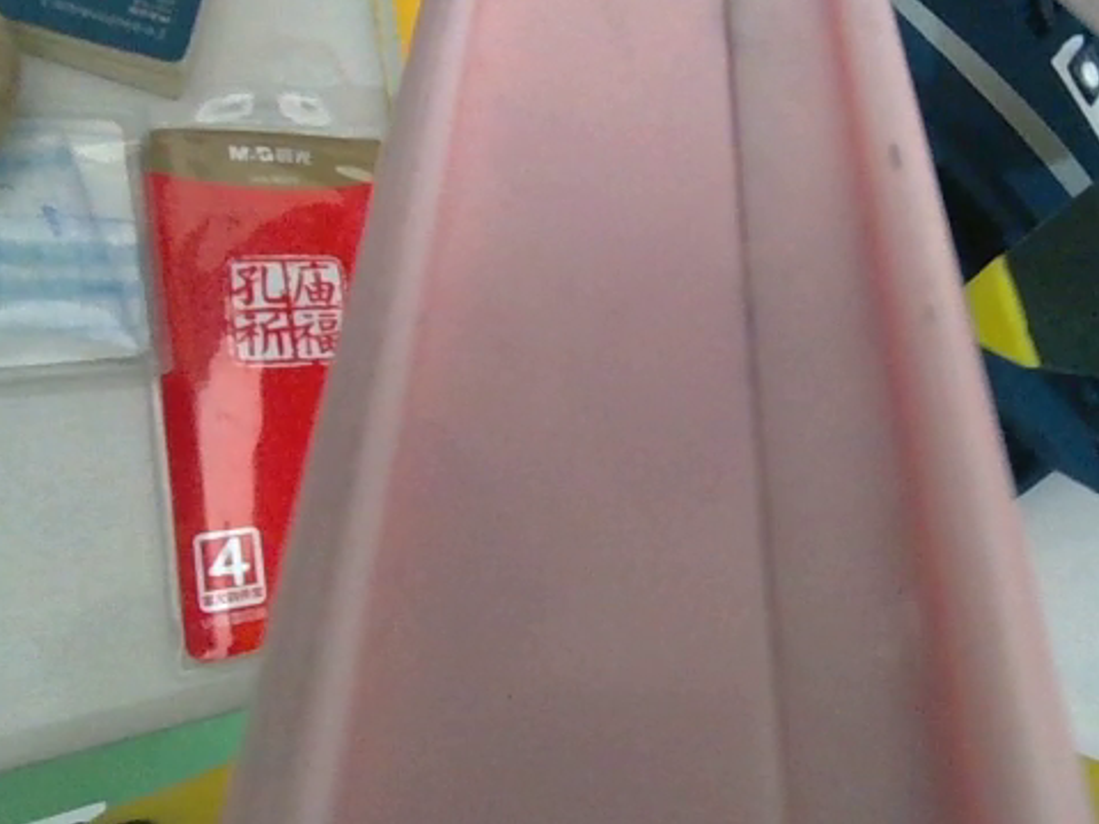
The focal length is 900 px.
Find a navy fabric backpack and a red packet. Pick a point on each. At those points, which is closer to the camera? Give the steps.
Navy fabric backpack: at (1031, 106), depth ~ 35.6 cm
Red packet: at (255, 210), depth ~ 28.5 cm
Compare the depths: 28.5 < 35.6
Answer: red packet
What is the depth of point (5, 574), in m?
0.236
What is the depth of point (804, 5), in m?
0.093
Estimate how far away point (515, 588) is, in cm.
6.3
